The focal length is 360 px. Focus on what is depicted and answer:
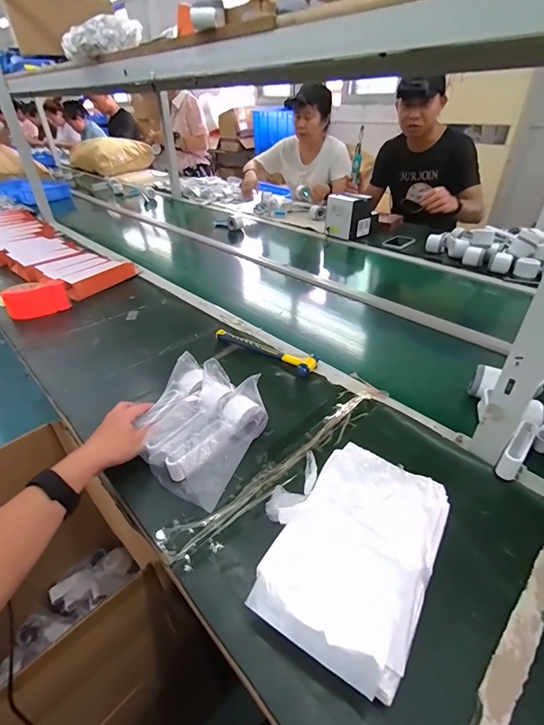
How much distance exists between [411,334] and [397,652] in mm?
1653

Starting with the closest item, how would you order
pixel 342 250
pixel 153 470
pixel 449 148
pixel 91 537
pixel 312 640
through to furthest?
pixel 312 640 → pixel 153 470 → pixel 91 537 → pixel 342 250 → pixel 449 148

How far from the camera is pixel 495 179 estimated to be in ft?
6.95

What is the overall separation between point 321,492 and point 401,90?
148.7cm

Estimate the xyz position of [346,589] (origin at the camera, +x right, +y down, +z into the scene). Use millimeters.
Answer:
(75, 228, 361)

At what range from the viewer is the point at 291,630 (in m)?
0.34

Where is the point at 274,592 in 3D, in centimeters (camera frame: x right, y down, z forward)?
(0.2, 23.0, 36.0)

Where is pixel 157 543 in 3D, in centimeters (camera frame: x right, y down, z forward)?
(-14.1, 22.4, 44.5)

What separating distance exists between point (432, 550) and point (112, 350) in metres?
0.70

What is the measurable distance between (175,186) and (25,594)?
199.4 cm

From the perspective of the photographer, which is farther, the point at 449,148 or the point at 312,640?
the point at 449,148

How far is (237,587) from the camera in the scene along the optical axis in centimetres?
40.4

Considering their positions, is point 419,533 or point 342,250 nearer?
point 419,533

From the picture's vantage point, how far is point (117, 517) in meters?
0.66

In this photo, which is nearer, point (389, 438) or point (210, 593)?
point (210, 593)

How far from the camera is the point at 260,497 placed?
0.49 meters

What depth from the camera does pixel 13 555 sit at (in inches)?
14.82

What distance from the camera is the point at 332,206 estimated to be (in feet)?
4.40

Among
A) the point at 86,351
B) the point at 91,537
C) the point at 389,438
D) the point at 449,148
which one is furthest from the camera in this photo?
the point at 449,148

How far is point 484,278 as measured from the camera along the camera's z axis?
42.27 inches

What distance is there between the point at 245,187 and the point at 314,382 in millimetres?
1339

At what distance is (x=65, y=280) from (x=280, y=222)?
0.97 metres

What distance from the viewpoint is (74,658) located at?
0.47m
